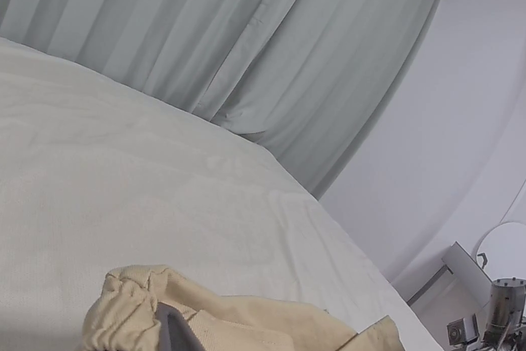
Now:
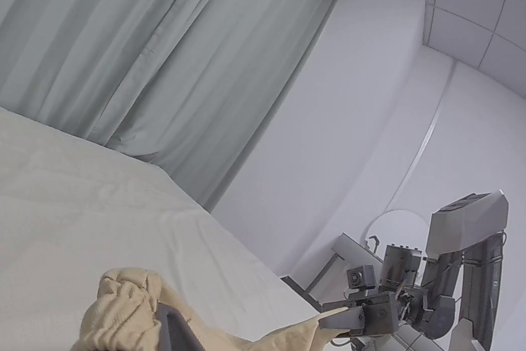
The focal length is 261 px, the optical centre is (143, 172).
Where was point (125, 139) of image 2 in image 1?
[231, 115]
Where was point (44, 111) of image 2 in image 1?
[150, 83]
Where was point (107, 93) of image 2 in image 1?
[214, 66]
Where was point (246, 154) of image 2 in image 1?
[359, 142]
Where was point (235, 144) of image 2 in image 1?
[347, 130]
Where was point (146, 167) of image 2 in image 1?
[252, 146]
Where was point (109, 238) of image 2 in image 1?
[218, 204]
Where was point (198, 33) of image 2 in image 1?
[308, 2]
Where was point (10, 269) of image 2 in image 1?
[115, 214]
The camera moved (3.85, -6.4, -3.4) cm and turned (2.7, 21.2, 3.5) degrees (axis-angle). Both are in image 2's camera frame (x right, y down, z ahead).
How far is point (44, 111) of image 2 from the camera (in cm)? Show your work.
In image 1: (150, 83)
Lens distortion: too large to triangulate
Depth by eye ≈ 116.3 cm
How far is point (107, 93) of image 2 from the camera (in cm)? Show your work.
In image 1: (214, 66)
Lens distortion: too large to triangulate
Depth by eye ≈ 129.7 cm
